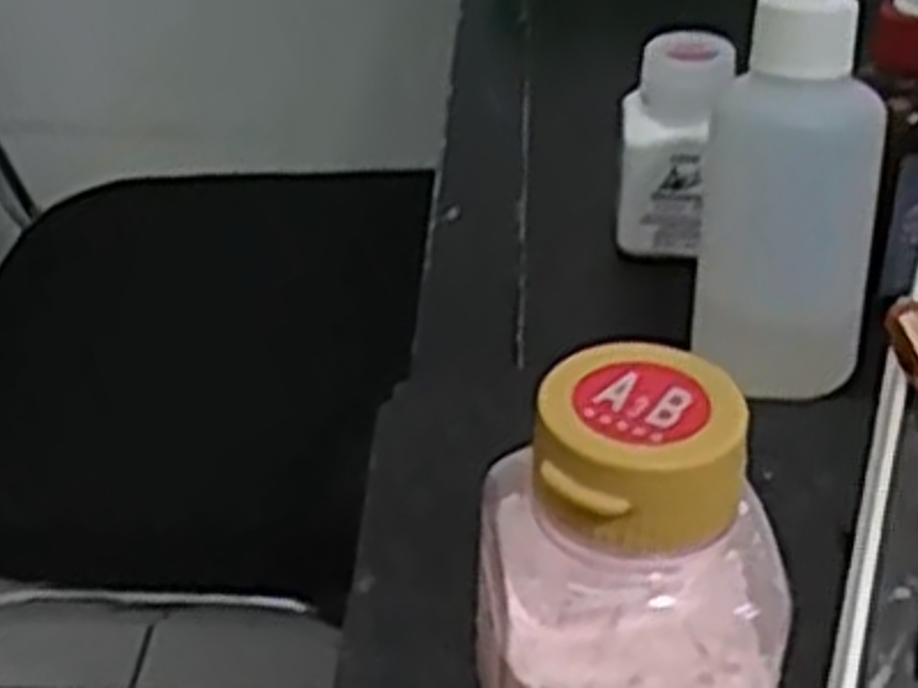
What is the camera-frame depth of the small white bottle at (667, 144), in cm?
48.3
